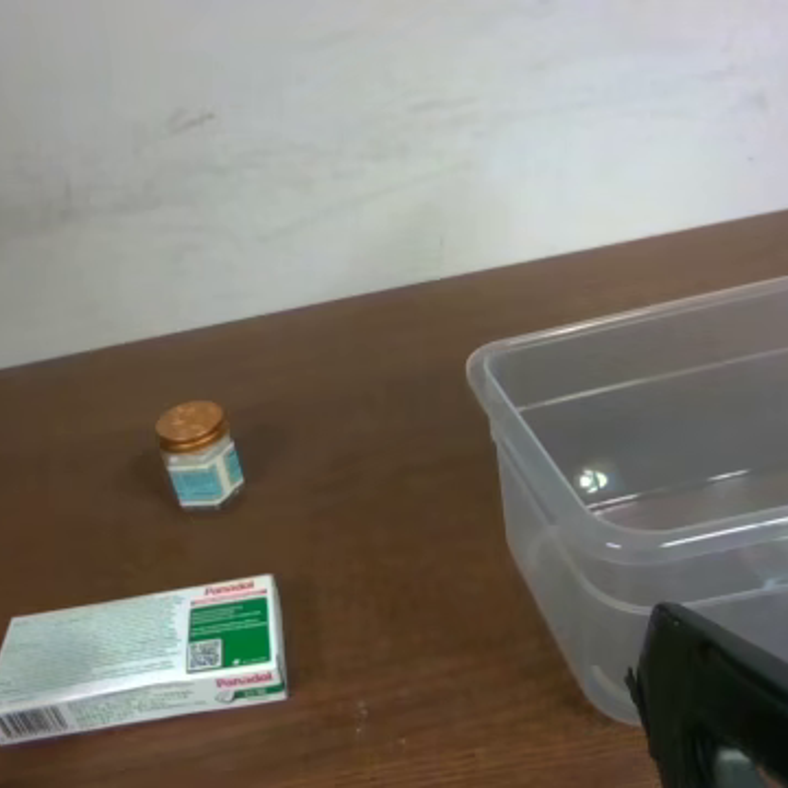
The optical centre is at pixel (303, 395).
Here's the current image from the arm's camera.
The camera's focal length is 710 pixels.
Estimate the position of the small gold-lidded jar with respect to the gripper's fingertips: three numbers x, y, z in millimetres, camera axes x forward, y right, z up. Answer: (292, -57, 12)
